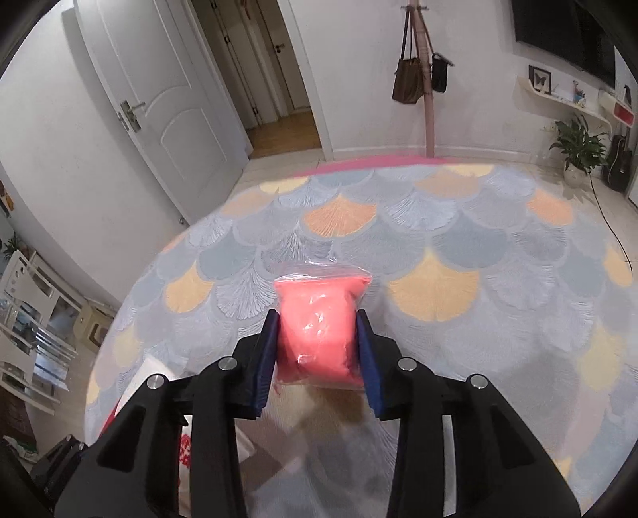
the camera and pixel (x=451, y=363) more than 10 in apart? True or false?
False

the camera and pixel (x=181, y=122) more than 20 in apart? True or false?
True

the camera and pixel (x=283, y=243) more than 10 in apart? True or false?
False

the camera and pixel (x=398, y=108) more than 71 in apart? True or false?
False

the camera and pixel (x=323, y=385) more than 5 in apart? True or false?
False

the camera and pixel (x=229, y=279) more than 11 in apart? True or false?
False

